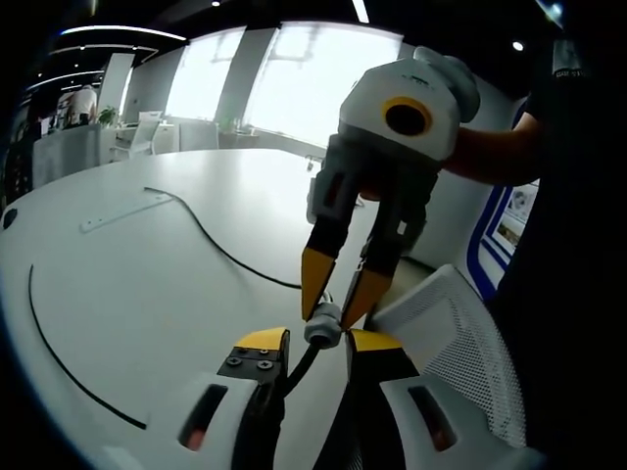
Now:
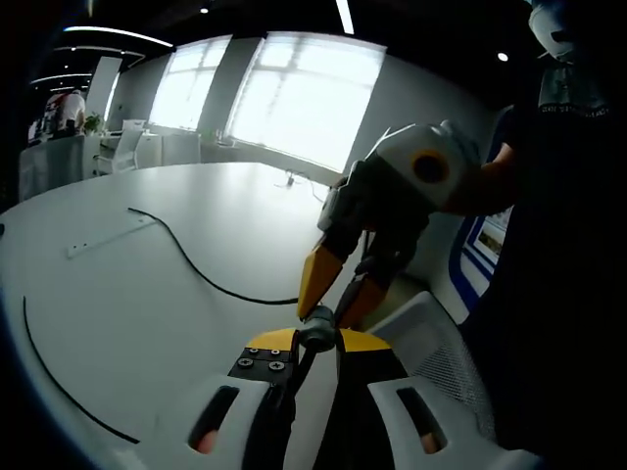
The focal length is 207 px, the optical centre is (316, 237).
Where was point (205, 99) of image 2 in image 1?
[221, 89]
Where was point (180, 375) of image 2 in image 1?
[190, 346]
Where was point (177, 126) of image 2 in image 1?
[194, 117]
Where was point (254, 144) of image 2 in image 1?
[273, 132]
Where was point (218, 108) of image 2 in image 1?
[235, 97]
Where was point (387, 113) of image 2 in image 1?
hidden
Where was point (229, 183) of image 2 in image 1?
[248, 167]
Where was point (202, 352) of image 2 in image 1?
[215, 322]
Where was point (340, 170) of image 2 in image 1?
hidden
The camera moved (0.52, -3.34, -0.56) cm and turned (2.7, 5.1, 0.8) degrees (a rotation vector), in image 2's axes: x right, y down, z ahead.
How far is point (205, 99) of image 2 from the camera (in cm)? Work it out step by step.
In image 1: (221, 89)
Lens distortion: too large to triangulate
Estimated depth ≈ 256.3 cm
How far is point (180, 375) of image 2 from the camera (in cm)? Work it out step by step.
In image 1: (190, 346)
Lens distortion: too large to triangulate
Estimated depth ≈ 18.2 cm
